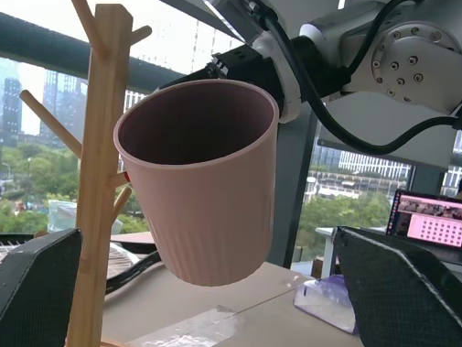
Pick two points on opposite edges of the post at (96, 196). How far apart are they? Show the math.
Actual size ≈ 2.1 cm
Edges: (80, 194), (113, 198)
Apparent size = √((113 − 80)² + (198 − 194)²) = 33 px
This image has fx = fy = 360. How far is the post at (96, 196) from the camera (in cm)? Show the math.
Distance from the camera = focal length × actual size / apparent size = 360 × 2.1 / 33 = 22.9 cm
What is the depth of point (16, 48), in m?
0.797
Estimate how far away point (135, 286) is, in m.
0.499
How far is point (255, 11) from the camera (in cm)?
25.2
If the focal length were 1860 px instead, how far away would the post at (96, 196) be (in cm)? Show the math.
Distance from the camera = focal length × actual size / apparent size = 1860 × 2.1 / 33 = 118.4 cm
